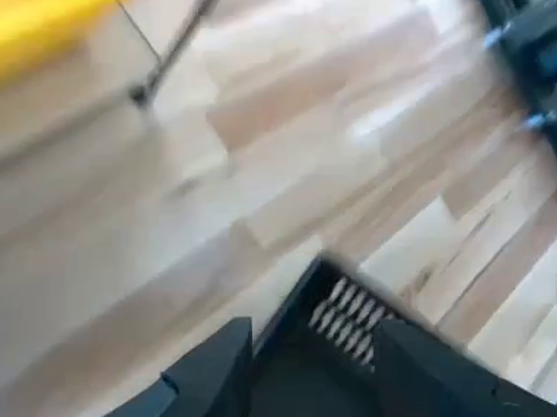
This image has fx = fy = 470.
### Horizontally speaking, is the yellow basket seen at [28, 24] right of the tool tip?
No

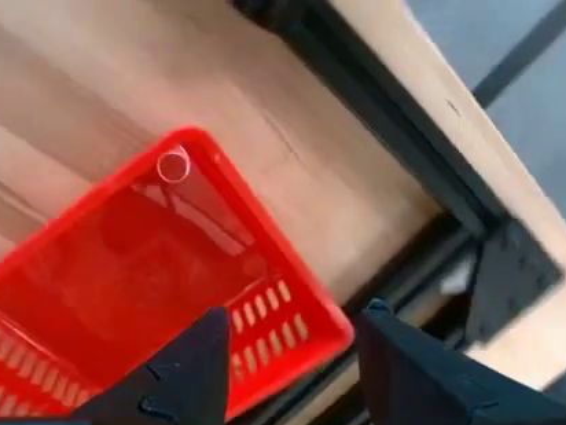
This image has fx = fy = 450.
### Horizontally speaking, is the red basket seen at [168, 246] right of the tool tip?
No

